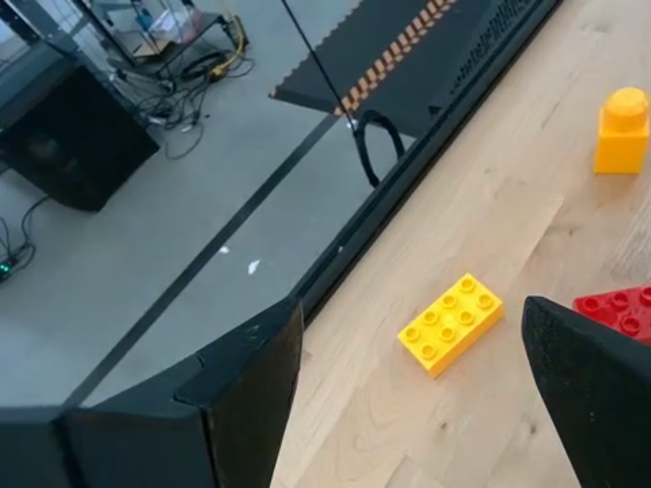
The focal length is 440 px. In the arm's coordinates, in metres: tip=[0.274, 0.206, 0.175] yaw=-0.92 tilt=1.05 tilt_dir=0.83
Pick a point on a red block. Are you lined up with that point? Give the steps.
Red block: at (646, 312)
Going straight down, the gripper lands at: (484, 475)
Offset right in the image ≈ 0.104 m
Offset up in the image ≈ 0.073 m
Image right, in the arm's axes = (cos(yaw), sin(yaw)) = (cos(-0.92), sin(-0.92)) = (0.606, -0.796)
Image up, in the arm's axes = (-sin(yaw), cos(yaw)) = (0.796, 0.606)
Move = offset right × image right + offset up × image up = 0.104 × (0.606, -0.796) + 0.073 × (0.796, 0.606) = (0.121, -0.039) m
Goal = tip + move = (0.274, 0.206) + (0.121, -0.039) = (0.395, 0.167) m
Length of the move = √(0.121² + (-0.039)²) = 0.127 m
Lined up (within 0.02 m)? 0.127 ≥ 0.02, so no
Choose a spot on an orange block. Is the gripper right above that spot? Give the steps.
Orange block: at (621, 132)
Going straight down, the gripper lands at: (484, 475)
Offset right in the image ≈ 0.127 m
Offset up in the image ≈ 0.191 m
Image right, in the arm's axes = (cos(yaw), sin(yaw)) = (cos(-0.92), sin(-0.92)) = (0.606, -0.796)
Image up, in the arm's axes = (-sin(yaw), cos(yaw)) = (0.796, 0.606)
Move = offset right × image right + offset up × image up = 0.127 × (0.606, -0.796) + 0.191 × (0.796, 0.606) = (0.229, 0.015) m
Goal = tip + move = (0.274, 0.206) + (0.229, 0.015) = (0.503, 0.221) m
Length of the move = √(0.229² + 0.015²) = 0.229 m
Lined up (within 0.02 m)? 0.229 ≥ 0.02, so no
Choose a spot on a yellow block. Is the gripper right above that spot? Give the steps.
Yellow block: at (449, 323)
Going straight down, the gripper lands at: (484, 475)
Offset right in the image ≈ -0.006 m
Offset up in the image ≈ 0.084 m
Image right, in the arm's axes = (cos(yaw), sin(yaw)) = (cos(-0.92), sin(-0.92)) = (0.606, -0.796)
Image up, in the arm's axes = (-sin(yaw), cos(yaw)) = (0.796, 0.606)
Move = offset right × image right + offset up × image up = -0.006 × (0.606, -0.796) + 0.084 × (0.796, 0.606) = (0.063, 0.056) m
Goal = tip + move = (0.274, 0.206) + (0.063, 0.056) = (0.337, 0.262) m
Length of the move = √(0.063² + 0.056²) = 0.084 m
Lined up (within 0.02 m)? 0.084 ≥ 0.02, so no
